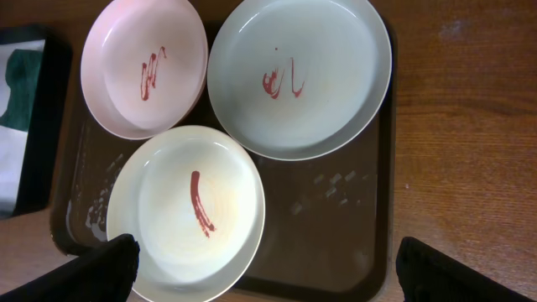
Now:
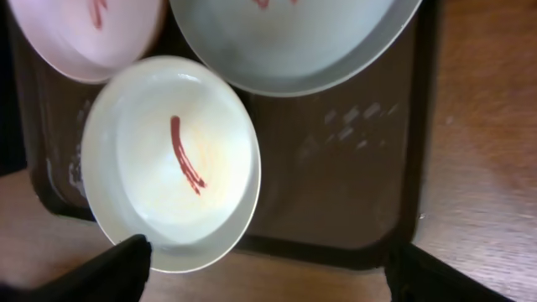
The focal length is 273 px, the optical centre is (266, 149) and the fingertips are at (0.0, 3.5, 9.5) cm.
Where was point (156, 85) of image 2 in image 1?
[185, 146]
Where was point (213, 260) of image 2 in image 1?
[212, 297]
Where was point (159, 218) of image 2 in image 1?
[168, 258]
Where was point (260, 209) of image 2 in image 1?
[259, 254]
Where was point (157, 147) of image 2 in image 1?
[176, 195]
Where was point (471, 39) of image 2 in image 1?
[416, 131]
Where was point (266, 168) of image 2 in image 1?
[267, 219]
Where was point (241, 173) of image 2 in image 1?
[246, 220]
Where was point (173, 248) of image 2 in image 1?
[177, 287]
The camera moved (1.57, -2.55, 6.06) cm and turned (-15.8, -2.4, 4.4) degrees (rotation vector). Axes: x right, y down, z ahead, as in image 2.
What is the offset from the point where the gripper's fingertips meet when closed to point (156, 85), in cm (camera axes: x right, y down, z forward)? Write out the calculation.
In image 1: (185, 146)
Lens distortion: small
Without the rotation = (185, 146) rotated by (15.8, 2.4, -4.4) degrees = (192, 75)
Disparity in x = 192 - 156 = 36 px
Pixels from centre = 192 - 266 = -74 px
Depth = (focal length * move right - pixels from centre * move ahead) / disparity = (273 * 1.57 - (-74) * 6.06) / 36 = (428.61 - (-448.44)) / 36 = 877.05 / 36 = 24.4 cm
Right of the camera = (x - centre x) * depth / focal length = (156 - 266) * 24.4 / 273 = -9.8 cm
Down from the camera = (y - centre y) * depth / focal length = (85 - 149) * 24.4 / 273 = -5.7 cm
From the fingertips = (right, down, depth) - fingertips = (-9.8, -5.7, 24.4) - (0.0, 3.5, 9.5) = (-9.8, -9.2, 14.9) cm
Would the fingertips close on that exact spot? no
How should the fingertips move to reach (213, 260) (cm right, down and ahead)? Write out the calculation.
In image 1: (212, 297)
Lens distortion: small
Without the rotation = (212, 297) rotated by (15.8, 2.4, -4.4) degrees = (236, 213)
Disparity in y = 213 - 260 = -47 px
Pixels from centre = 213 - 149 = 64 px
Depth = (focal length * move down - pixels from centre * move ahead) / disparity = (273 * (-2.55) - 64 * 6.06) / (-47) = (-696.15 - 387.84) / (-47) = -1083.99 / (-47) = 23.1 cm
Right of the camera = (x - centre x) * depth / focal length = (213 - 266) * 23.1 / 273 = -4.5 cm
Down from the camera = (y - centre y) * depth / focal length = (260 - 149) * 23.1 / 273 = 9.4 cm
From the fingertips = (right, down, depth) - fingertips = (-4.5, 9.4, 23.1) - (0.0, 3.5, 9.5) = (-4.5, 5.9, 13.6) cm
Would the fingertips close on that exact spot? no
